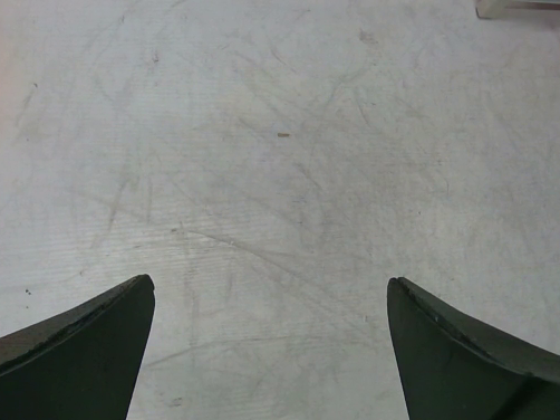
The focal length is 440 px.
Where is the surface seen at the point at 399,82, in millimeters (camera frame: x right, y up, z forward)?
(112, 119, 414)

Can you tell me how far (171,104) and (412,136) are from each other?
0.705 ft

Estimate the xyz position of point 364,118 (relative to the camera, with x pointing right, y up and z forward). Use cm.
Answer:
(7.6, 8.2, 39.9)

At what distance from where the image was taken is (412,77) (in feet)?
1.370

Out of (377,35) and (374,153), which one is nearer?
(374,153)

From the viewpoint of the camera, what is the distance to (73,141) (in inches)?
13.70

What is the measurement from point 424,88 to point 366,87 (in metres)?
0.059

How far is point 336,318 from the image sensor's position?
35.6 cm

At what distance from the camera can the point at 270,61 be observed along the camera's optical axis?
394 millimetres

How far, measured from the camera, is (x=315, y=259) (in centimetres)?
36.3

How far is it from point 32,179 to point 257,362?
0.729ft

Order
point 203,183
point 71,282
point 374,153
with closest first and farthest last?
point 71,282
point 203,183
point 374,153

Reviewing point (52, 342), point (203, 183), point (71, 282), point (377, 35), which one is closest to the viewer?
point (52, 342)

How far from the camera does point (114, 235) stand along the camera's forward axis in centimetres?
33.9

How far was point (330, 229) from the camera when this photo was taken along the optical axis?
371 millimetres

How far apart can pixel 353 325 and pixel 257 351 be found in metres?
0.082

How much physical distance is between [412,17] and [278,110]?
17.0 cm

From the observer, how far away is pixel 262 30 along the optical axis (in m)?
0.399

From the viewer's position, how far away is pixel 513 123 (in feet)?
1.406

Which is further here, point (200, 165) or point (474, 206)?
point (474, 206)

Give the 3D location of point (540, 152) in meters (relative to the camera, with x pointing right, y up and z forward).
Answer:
(0.256, 0.056, 0.427)

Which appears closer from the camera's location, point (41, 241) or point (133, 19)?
point (41, 241)

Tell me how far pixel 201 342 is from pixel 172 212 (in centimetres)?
10.4
